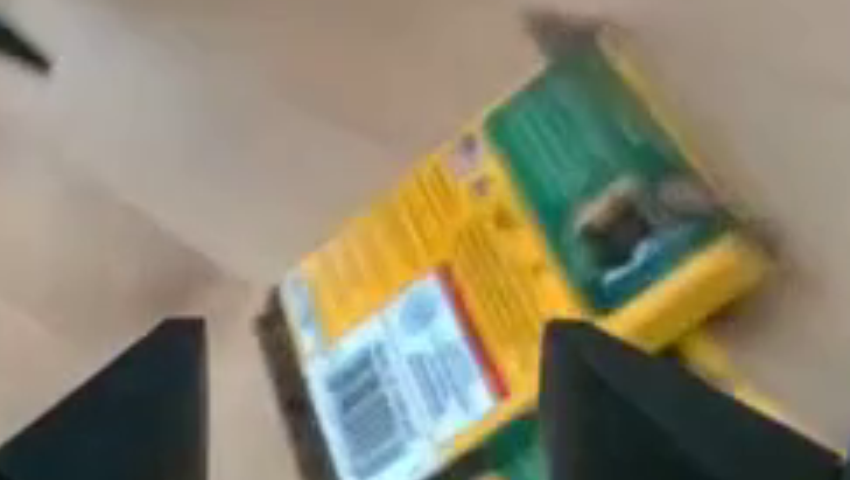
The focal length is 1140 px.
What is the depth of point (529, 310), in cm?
22.9
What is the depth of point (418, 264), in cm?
25.2
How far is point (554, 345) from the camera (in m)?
0.104
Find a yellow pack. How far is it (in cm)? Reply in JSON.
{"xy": [561, 218], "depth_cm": 23.2}
